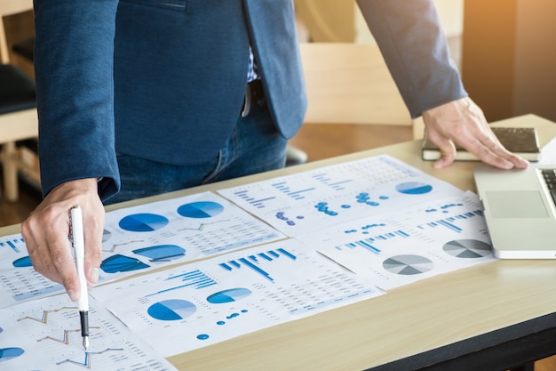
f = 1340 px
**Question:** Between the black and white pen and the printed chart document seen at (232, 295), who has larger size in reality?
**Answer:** printed chart document

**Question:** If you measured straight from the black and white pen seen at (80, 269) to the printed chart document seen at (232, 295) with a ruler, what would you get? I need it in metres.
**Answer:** 0.19

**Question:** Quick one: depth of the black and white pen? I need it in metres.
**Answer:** 1.40

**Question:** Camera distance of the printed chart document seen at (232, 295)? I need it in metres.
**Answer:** 1.51

